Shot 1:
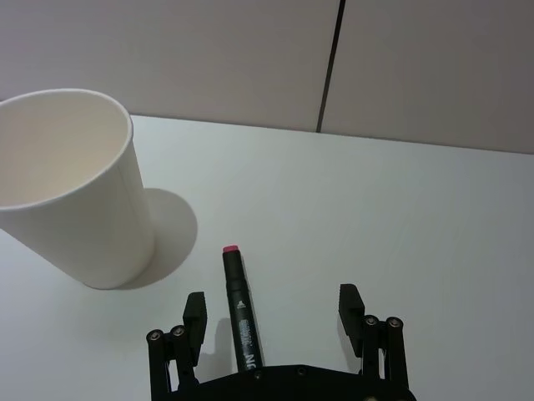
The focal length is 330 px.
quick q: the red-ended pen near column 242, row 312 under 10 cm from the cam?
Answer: nope
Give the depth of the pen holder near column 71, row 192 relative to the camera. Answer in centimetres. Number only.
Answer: 15.1
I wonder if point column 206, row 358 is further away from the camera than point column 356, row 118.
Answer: nope
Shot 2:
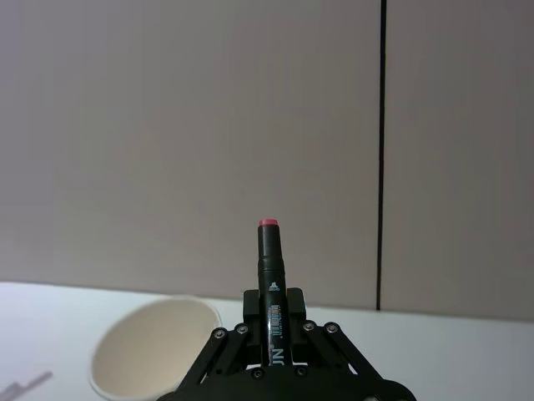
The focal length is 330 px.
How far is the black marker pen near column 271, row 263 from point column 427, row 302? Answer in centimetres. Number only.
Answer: 27.9
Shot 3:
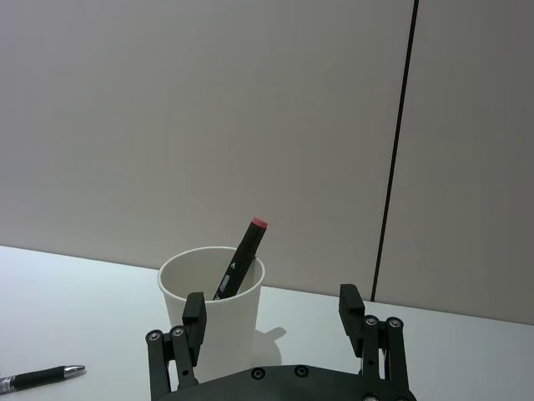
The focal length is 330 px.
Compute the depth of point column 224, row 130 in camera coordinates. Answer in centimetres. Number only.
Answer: 39.0
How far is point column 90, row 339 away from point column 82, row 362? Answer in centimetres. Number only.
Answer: 3.0
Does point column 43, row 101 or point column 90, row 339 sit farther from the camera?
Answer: point column 43, row 101
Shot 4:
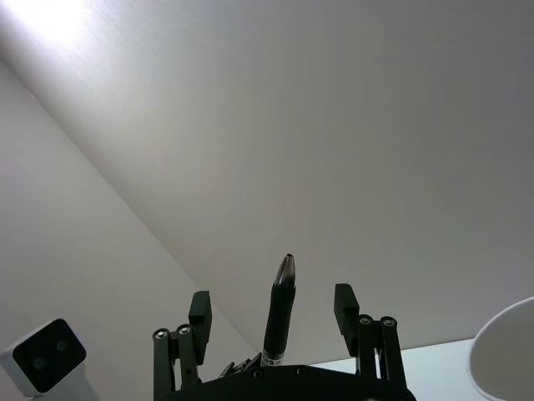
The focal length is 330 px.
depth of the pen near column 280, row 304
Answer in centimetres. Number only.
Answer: 16.2
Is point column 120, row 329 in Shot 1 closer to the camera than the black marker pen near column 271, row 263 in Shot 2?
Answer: nope
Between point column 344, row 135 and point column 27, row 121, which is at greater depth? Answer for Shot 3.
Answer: point column 27, row 121
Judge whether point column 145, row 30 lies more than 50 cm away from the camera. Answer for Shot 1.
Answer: nope
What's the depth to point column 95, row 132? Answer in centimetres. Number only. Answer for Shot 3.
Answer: 42.8
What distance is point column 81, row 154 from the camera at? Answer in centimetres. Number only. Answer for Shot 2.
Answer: 37.0
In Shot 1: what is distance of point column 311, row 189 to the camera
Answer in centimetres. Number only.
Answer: 31.2
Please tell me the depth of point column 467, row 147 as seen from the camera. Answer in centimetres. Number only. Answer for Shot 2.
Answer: 27.2
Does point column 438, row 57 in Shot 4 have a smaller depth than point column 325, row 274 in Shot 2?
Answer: yep
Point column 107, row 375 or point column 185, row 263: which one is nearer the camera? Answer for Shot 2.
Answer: point column 107, row 375
